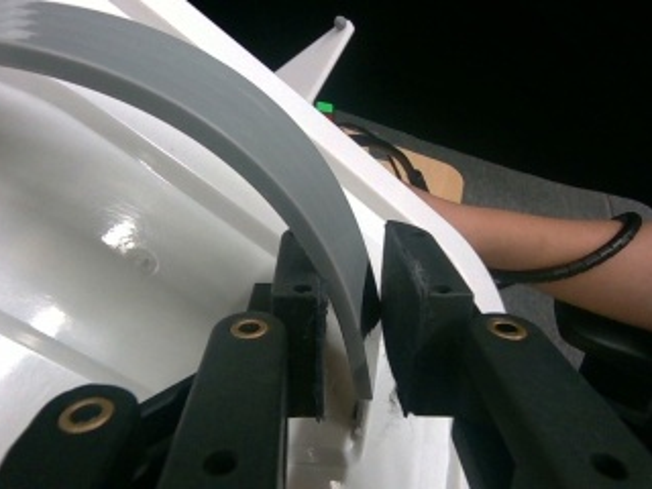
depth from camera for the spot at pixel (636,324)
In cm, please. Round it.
37 cm

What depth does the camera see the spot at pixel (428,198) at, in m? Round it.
0.33 m

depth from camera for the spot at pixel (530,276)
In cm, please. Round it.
35 cm

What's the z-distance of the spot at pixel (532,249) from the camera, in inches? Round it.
13 in

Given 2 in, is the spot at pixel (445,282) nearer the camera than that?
no

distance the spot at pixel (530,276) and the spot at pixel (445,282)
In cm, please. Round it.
30 cm

